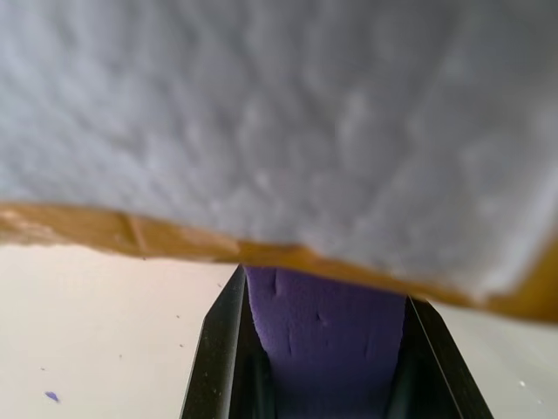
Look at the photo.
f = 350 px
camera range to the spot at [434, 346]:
6.4 cm
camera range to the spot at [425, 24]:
4.0 cm
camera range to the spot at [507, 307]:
7.6 cm
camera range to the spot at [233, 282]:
7.2 cm
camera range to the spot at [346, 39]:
4.2 cm
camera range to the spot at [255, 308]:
6.4 cm
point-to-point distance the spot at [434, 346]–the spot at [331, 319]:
2.0 cm
